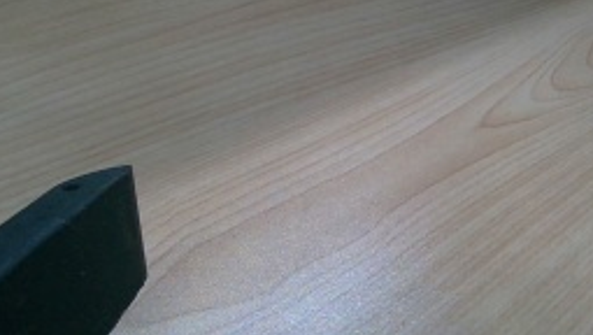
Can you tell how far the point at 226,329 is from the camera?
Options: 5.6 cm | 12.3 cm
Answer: 12.3 cm
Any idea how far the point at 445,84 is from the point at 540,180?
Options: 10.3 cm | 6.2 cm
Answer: 6.2 cm
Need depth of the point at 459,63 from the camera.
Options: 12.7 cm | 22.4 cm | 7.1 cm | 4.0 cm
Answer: 22.4 cm
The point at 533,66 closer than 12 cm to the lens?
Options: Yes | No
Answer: No
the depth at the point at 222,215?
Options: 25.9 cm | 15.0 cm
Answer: 15.0 cm
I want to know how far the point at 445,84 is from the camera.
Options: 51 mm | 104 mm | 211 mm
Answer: 211 mm
